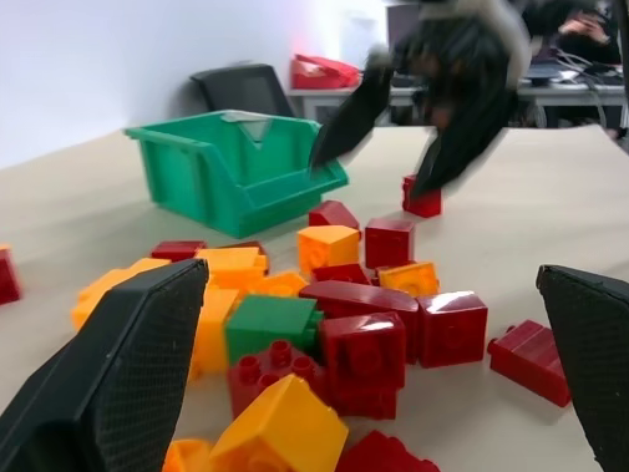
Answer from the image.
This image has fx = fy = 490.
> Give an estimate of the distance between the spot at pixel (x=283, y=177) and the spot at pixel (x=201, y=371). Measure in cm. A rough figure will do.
approx. 22 centimeters
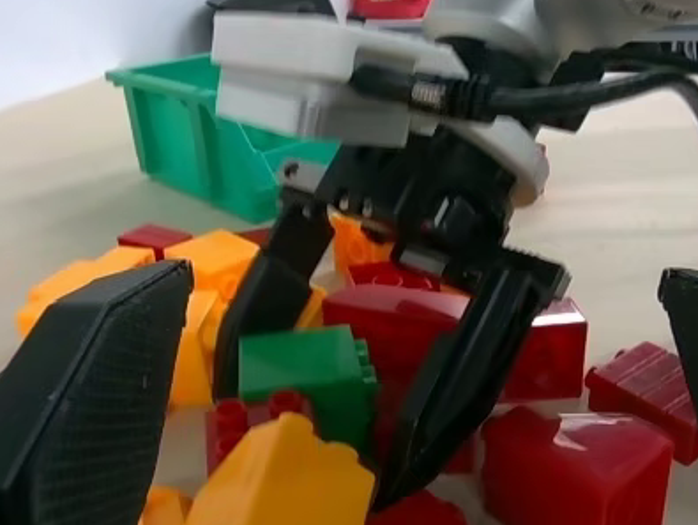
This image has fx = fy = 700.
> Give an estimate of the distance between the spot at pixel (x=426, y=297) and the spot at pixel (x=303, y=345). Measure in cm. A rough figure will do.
approx. 6 centimeters
